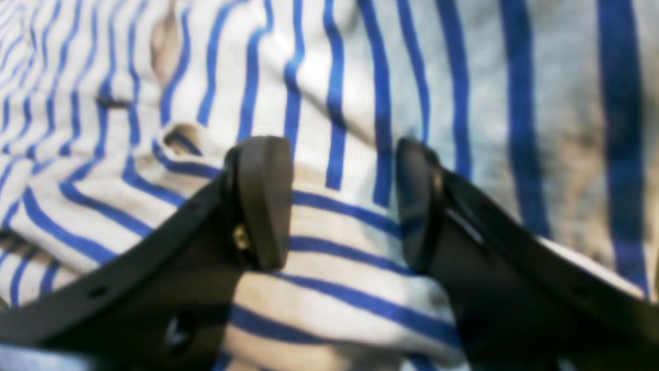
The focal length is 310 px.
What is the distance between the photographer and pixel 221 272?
86 millimetres

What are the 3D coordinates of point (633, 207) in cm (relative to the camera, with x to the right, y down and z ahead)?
(9.8, 0.7, 9.6)

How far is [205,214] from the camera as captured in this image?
7.9 centimetres

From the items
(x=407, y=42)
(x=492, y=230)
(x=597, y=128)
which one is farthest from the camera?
(x=407, y=42)

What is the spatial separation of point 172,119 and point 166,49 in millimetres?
41

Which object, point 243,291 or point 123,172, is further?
point 123,172

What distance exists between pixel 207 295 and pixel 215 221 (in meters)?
0.02

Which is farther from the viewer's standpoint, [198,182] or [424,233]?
[198,182]

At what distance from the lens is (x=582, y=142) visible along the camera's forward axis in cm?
10.0

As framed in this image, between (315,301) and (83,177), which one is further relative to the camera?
(83,177)

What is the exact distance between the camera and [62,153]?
161mm

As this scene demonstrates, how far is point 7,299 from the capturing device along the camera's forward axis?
15.6cm

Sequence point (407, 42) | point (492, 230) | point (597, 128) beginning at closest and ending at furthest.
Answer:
1. point (492, 230)
2. point (597, 128)
3. point (407, 42)

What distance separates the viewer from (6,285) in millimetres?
157

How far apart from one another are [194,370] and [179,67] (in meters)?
0.14

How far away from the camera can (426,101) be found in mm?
125

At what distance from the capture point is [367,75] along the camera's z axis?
135mm

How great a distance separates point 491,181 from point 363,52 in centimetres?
7.6

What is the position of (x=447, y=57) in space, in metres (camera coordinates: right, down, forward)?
(0.047, -0.051, 0.121)

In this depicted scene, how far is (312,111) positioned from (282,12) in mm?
55

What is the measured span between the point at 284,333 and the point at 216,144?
0.09 metres

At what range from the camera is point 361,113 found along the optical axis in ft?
0.43

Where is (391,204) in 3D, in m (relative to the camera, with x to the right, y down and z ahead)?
(0.025, 0.008, 0.123)
